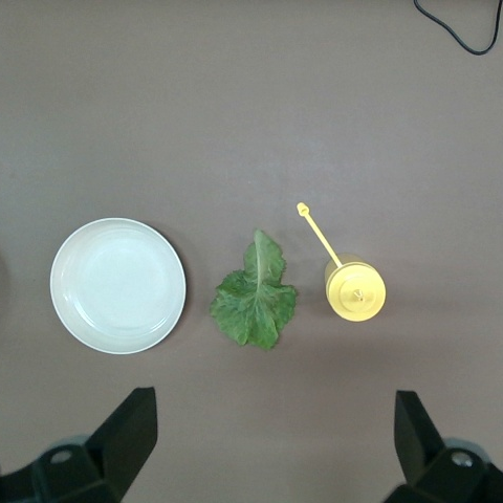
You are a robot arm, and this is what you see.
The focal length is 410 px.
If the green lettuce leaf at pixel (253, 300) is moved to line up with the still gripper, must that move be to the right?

Yes

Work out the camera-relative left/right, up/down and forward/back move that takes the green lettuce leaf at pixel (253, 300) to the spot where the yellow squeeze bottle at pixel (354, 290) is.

Right: 0.127 m; up: 0.028 m; back: 0.157 m

